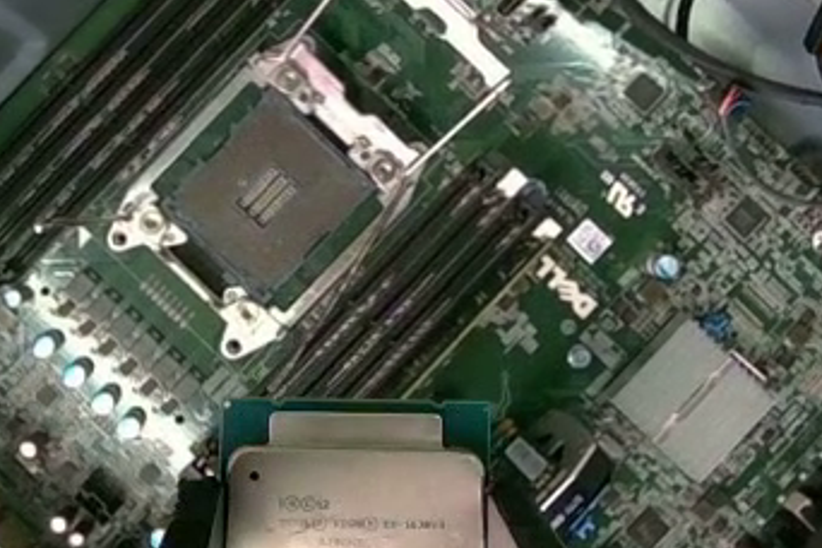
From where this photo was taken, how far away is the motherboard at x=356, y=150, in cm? 33.7 cm
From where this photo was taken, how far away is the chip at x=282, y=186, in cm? 33.7 cm
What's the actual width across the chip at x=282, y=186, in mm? 58 mm
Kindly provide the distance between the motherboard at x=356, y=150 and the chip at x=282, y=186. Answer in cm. 2.9 cm
